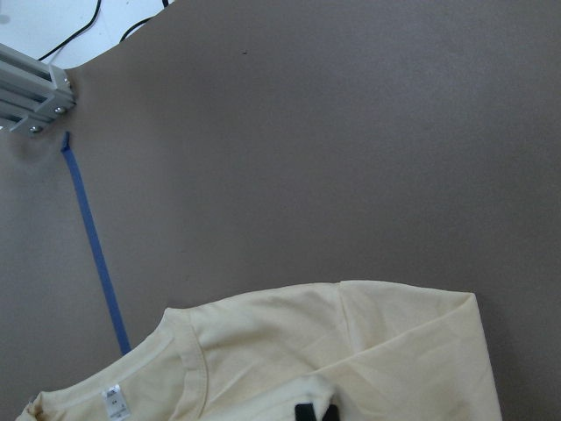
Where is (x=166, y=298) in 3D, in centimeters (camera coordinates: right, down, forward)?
(-8.8, 6.8, 31.0)

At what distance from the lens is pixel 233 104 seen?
304mm

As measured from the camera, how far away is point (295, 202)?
27.6 centimetres

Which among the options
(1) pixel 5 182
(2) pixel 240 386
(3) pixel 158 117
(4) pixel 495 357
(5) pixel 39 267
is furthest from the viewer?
(1) pixel 5 182

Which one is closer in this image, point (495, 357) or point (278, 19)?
point (495, 357)

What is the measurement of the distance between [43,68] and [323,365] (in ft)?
1.048

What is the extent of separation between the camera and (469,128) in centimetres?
24.0

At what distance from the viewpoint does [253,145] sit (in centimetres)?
29.4

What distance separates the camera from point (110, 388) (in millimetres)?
318

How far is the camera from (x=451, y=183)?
0.241m

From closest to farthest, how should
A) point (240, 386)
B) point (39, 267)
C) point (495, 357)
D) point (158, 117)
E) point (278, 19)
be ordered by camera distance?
1. point (495, 357)
2. point (240, 386)
3. point (278, 19)
4. point (158, 117)
5. point (39, 267)

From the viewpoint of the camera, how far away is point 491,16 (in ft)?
0.793

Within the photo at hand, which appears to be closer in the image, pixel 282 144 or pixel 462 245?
pixel 462 245

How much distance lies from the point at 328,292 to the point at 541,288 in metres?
0.117

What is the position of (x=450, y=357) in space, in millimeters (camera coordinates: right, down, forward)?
(93, 82, 224)

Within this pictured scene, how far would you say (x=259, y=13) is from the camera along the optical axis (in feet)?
0.997

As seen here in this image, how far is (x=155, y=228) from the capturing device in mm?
320

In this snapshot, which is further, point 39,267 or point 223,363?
point 39,267

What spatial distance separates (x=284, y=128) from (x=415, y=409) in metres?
0.193

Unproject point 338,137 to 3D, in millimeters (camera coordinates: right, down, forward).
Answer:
(38, -48, 270)

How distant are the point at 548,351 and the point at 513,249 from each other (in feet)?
0.185

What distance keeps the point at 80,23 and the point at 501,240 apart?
1.827ft

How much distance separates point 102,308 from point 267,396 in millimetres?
189
